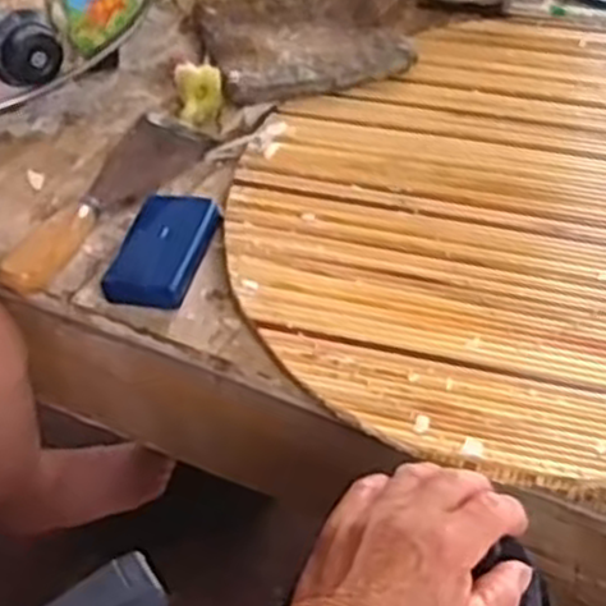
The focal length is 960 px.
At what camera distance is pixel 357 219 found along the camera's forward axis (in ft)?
2.155

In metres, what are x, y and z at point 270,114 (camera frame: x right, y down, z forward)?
(-0.024, -0.147, 0.759)

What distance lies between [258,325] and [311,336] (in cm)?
3.5

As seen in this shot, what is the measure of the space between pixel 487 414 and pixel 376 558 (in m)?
0.126

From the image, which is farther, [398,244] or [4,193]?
[4,193]

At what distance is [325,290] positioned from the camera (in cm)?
60.8

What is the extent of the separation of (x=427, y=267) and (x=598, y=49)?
293mm

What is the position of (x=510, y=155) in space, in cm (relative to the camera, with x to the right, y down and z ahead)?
(15.0, -10.7, 68.3)

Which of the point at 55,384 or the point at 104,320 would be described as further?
the point at 55,384

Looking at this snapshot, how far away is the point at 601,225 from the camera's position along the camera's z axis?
24.50 inches

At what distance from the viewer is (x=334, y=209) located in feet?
2.187

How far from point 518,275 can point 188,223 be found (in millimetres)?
223

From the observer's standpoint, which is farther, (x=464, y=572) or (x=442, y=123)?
(x=442, y=123)

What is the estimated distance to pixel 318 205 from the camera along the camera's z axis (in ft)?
2.203

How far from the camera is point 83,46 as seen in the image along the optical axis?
0.779 metres

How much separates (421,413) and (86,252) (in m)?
0.275

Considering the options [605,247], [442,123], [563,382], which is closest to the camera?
[563,382]

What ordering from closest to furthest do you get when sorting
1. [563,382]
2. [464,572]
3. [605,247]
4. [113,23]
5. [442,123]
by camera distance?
[464,572], [563,382], [605,247], [442,123], [113,23]

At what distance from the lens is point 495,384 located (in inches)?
21.48

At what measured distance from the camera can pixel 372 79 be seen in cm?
75.6

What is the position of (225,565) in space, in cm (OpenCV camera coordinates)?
(-7.0, 24.1, 88.5)

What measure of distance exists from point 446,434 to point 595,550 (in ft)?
0.418

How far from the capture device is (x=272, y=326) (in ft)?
1.944
